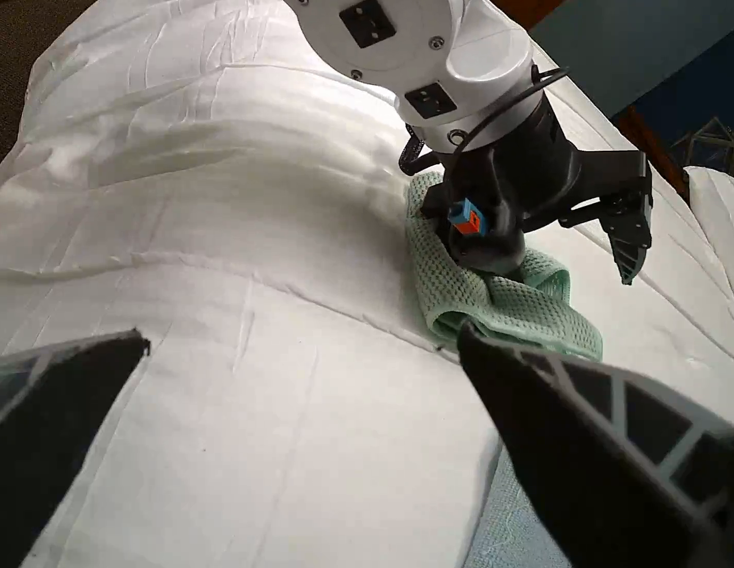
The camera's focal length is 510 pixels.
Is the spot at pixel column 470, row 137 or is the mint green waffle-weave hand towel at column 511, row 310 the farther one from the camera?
the mint green waffle-weave hand towel at column 511, row 310
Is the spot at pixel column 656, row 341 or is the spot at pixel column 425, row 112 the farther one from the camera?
the spot at pixel column 656, row 341
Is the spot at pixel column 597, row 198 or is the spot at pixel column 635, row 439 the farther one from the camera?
the spot at pixel column 597, row 198
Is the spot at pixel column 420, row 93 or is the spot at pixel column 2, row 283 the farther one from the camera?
the spot at pixel column 2, row 283
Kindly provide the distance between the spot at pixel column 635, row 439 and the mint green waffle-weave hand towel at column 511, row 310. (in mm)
about 290 mm
